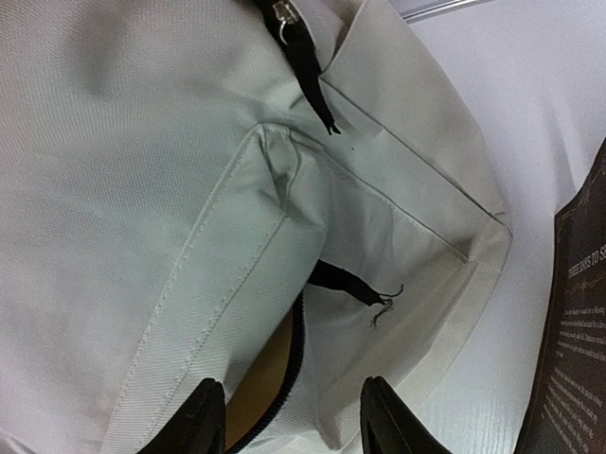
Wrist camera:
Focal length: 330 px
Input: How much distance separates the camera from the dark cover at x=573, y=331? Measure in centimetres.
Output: about 13.8 centimetres
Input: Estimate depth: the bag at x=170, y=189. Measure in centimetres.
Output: about 12.6 centimetres
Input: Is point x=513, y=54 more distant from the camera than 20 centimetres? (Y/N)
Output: Y
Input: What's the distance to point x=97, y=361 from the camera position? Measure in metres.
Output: about 0.119 metres
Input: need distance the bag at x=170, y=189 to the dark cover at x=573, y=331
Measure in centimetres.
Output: about 22.9 centimetres
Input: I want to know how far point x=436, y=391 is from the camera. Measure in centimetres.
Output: about 21.4 centimetres
